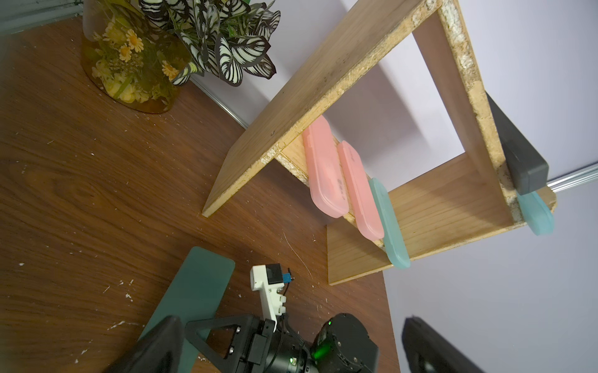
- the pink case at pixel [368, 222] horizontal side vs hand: Right.
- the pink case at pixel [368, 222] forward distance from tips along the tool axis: 25.4 cm.
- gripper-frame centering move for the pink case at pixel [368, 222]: 12.2 cm right, 10.8 cm down.
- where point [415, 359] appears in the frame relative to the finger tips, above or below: Below.
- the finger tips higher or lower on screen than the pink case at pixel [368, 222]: Lower.
